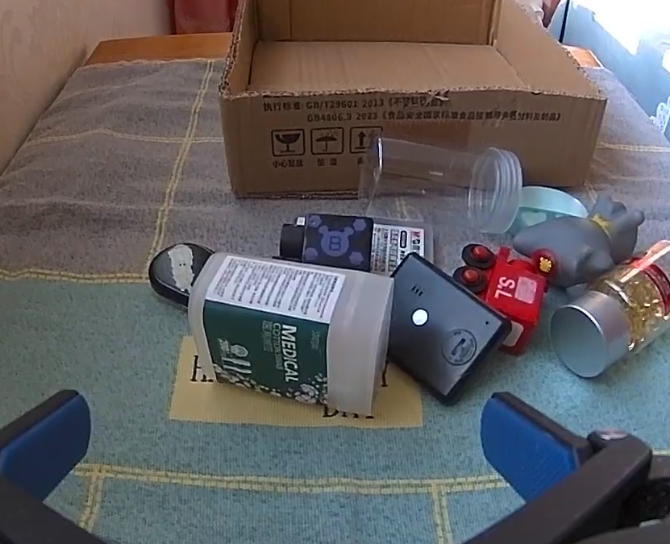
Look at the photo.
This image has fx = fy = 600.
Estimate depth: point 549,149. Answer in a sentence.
By my estimate, point 549,149 is 379 millimetres from the camera.
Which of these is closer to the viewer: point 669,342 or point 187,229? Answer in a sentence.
Of point 669,342 and point 187,229, the shallower in depth is point 669,342.
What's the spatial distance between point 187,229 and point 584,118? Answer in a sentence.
Point 584,118 lies at a distance from point 187,229 of about 268 millimetres.
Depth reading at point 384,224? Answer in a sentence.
Point 384,224 has a depth from the camera of 360 millimetres.
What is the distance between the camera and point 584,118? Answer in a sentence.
The image puts point 584,118 at a depth of 363 millimetres.
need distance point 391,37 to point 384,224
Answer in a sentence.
A straight line from point 391,37 to point 384,224 would be 284 millimetres long.
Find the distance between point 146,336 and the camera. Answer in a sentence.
Point 146,336 is at a depth of 307 millimetres.
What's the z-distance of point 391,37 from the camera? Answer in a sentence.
Point 391,37 has a depth from the camera of 559 millimetres.
